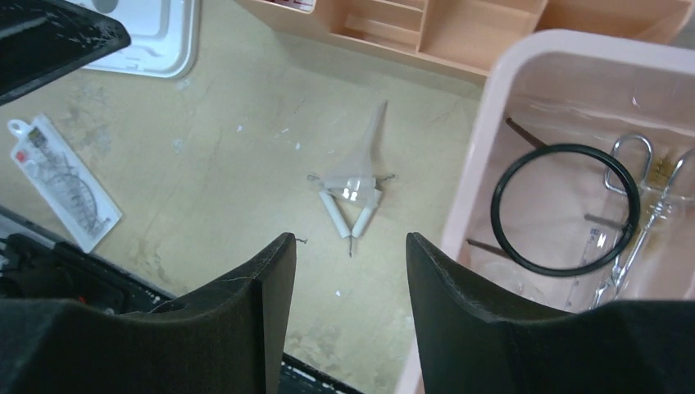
[request] More than 400 millimeters between the camera and the spot at pixel <656, 106>? (yes/no)
[reply] no
[request] I'm trying to figure out if the spot at pixel <456, 345> or the spot at pixel <367, 180> is closer to the camera. Which?
[reply] the spot at pixel <456, 345>
[request] Does the camera see the spot at pixel <435, 235> from a shorter distance than the spot at pixel <2, 222>? (yes/no)
[reply] yes
